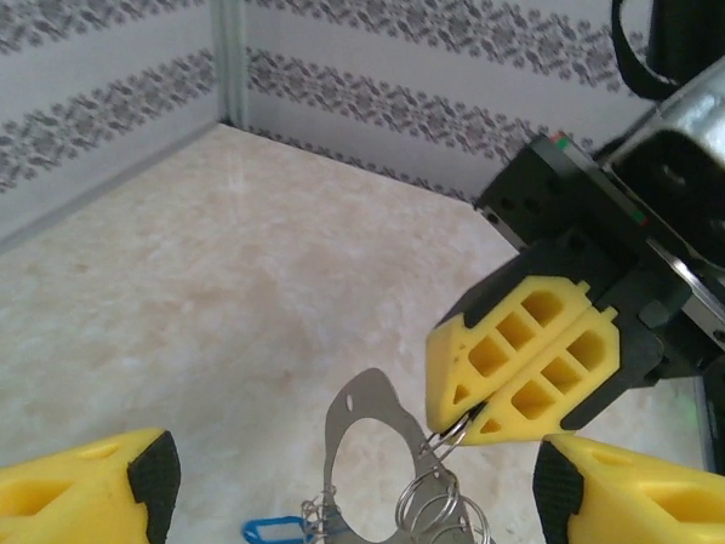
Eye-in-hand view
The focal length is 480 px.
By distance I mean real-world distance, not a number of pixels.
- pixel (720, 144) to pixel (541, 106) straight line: 60.7 cm
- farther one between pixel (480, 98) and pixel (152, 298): Pixel (480, 98)
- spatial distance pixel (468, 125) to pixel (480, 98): 4.1 cm
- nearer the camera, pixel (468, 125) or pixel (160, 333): Pixel (160, 333)
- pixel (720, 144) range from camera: 9.7 cm
